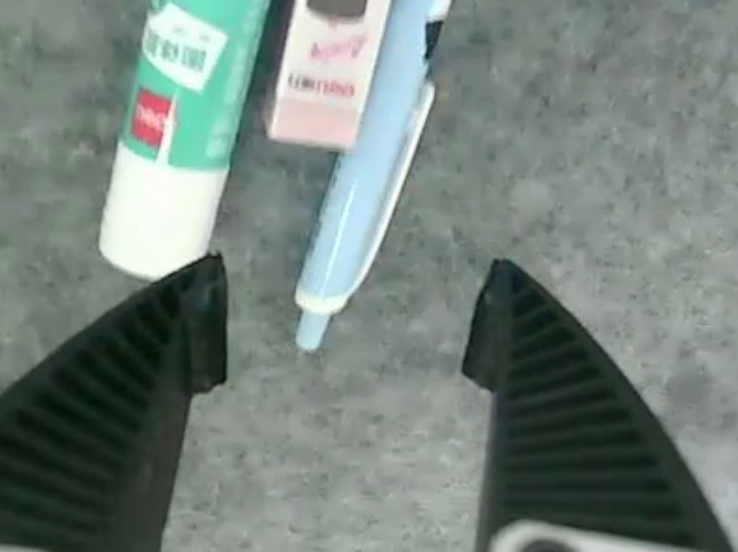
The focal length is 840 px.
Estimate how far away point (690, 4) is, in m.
0.166
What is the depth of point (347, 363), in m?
0.185
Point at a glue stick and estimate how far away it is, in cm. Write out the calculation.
Position in the image: (197, 30)
Endpoints: (144, 26), (257, 51)
Apparent size = √((257 - 144)² + (51 - 26)²) = 116 px
True size ≈ 2.0 cm
Depth = focal length · true size / apparent size = 840 · 2.0 / 116 = 14.5 cm
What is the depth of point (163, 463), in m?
0.107
